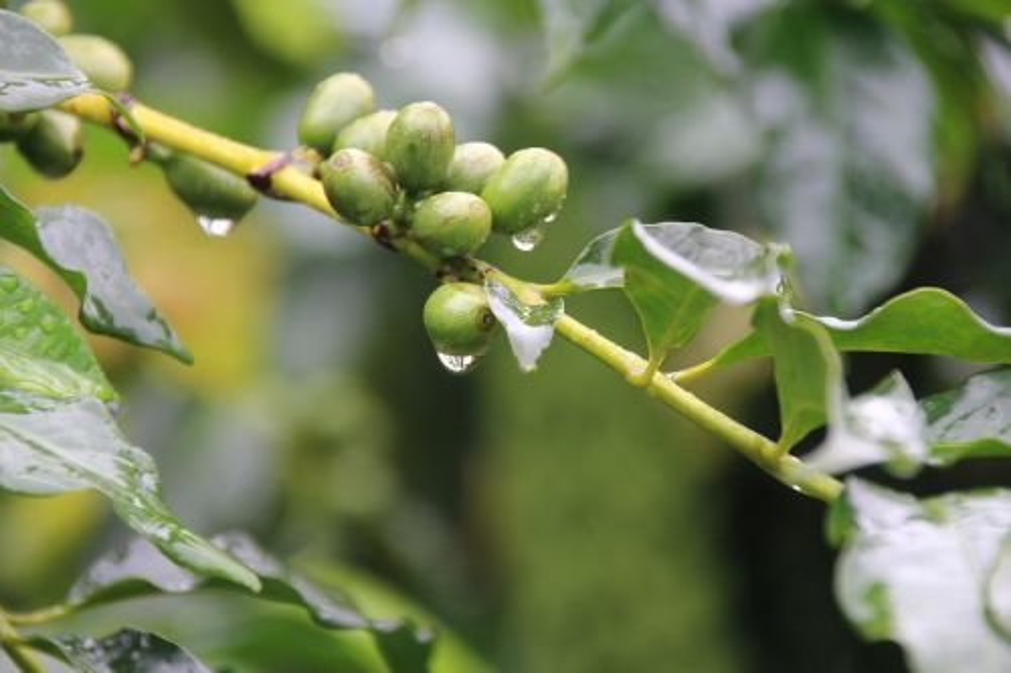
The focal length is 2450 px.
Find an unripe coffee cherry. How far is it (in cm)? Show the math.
Pixel: (209, 186)
Endpoints: (162, 164), (251, 209)
Apparent size = sqrt((251 - 162)^2 + (209 - 164)^2) = 100 px
True size ≈ 1.5 cm
Distance = focal length * true size / apparent size = 2450 * 1.5 / 100 = 36.8 cm
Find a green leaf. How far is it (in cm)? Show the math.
Pixel: (276, 587)
Endpoints: (98, 562), (429, 635)
Apparent size = sqrt((429 - 98)^2 + (635 - 562)^2) = 339 px
True size ≈ 5.4 cm
Distance = focal length * true size / apparent size = 2450 * 5.4 / 339 = 39.0 cm
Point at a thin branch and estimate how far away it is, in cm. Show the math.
Pixel: (565, 326)
Endpoints: (85, 95), (838, 484)
Apparent size = sqrt((838 - 85)^2 + (484 - 95)^2) = 848 px
True size ≈ 11.4 cm
Distance = focal length * true size / apparent size = 2450 * 11.4 / 848 = 32.9 cm
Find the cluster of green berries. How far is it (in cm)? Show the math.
Pixel: (429, 190)
Endpoints: (316, 87), (494, 318)
Apparent size = sqrt((494 - 316)^2 + (318 - 87)^2) = 292 px
True size ≈ 4.1 cm
Distance = focal length * true size / apparent size = 2450 * 4.1 / 292 = 34.4 cm
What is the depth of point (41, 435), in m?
0.313
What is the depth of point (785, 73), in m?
0.517
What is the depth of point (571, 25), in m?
0.455
